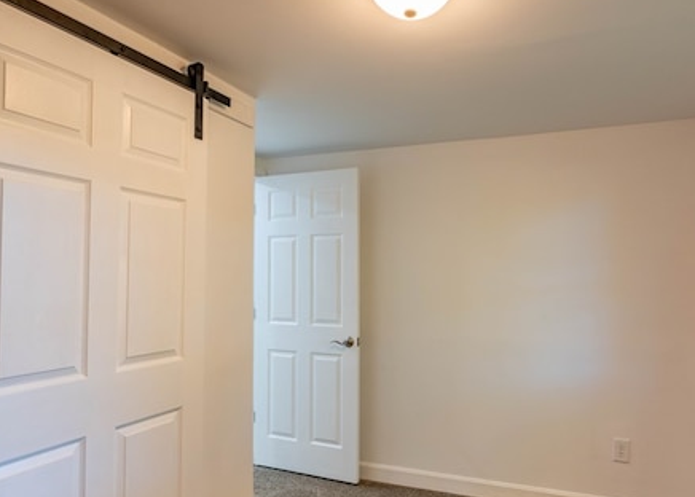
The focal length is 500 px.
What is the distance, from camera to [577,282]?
2.84 metres

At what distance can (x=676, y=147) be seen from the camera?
2.63 metres

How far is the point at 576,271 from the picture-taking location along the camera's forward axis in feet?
9.33

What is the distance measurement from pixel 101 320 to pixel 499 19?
5.45 ft

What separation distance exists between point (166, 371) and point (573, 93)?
7.02 feet

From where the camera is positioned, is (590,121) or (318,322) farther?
(318,322)

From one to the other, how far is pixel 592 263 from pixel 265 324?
2162mm

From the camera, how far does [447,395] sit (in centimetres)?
314

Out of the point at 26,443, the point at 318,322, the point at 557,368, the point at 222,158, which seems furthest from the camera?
the point at 318,322

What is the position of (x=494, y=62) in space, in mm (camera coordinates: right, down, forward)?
(604, -752, 2028)

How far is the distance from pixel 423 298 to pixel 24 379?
2240mm

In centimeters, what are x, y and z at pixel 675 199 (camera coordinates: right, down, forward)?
(180, -27, 263)

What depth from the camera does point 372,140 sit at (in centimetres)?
324

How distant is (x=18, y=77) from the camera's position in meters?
1.53

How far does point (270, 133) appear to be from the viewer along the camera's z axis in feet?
10.3

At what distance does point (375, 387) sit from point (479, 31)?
7.71 feet

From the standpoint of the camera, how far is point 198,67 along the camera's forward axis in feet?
6.95

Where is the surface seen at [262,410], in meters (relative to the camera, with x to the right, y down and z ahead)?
(-0.58, 1.13, 3.55)

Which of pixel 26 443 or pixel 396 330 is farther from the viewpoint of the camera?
pixel 396 330

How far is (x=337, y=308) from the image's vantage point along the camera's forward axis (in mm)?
3318

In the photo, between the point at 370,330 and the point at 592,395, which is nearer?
the point at 592,395

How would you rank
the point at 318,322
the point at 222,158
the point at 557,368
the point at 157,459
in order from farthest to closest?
the point at 318,322 > the point at 557,368 > the point at 222,158 > the point at 157,459

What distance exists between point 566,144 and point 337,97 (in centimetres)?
140
